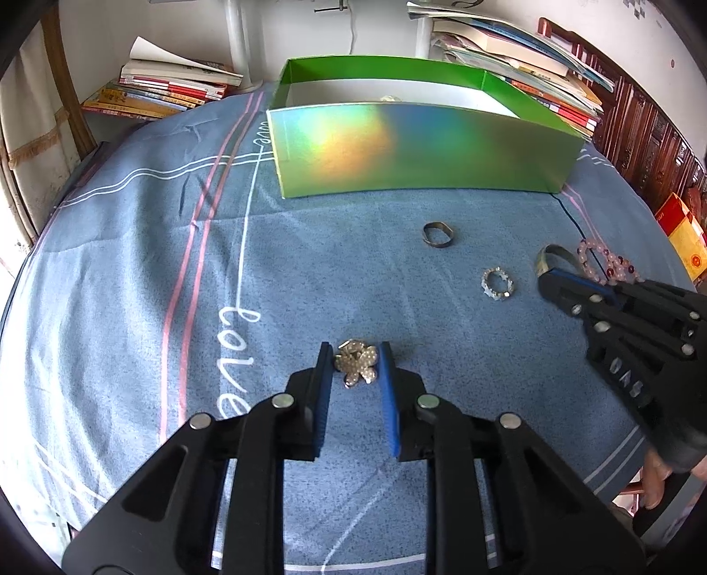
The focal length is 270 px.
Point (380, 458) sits 10.2 centimeters from the camera.
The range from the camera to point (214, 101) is 32.8 centimeters.
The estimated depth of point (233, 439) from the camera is 6.2 centimeters.
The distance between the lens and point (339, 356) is 12.5 centimeters.
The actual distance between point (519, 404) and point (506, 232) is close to 12.6 centimeters.
